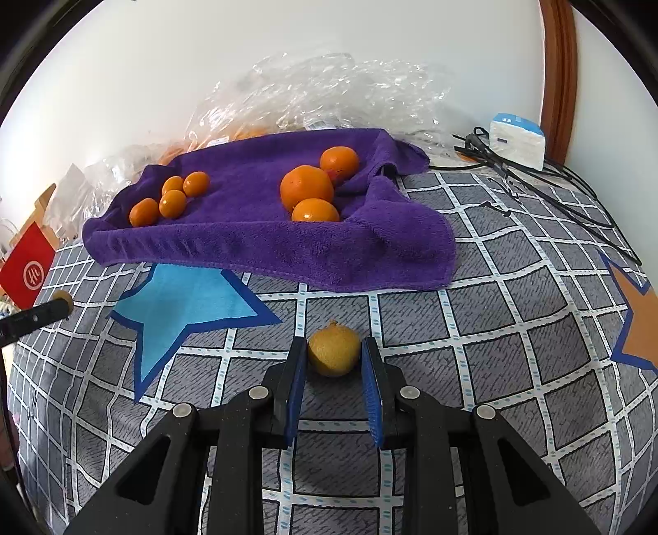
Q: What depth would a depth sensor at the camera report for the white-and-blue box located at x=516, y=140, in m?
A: About 0.24 metres
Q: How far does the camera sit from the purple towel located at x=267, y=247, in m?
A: About 0.15 metres
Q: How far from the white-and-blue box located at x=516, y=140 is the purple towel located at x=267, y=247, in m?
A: About 0.36 metres
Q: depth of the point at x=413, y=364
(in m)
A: About 0.12 metres
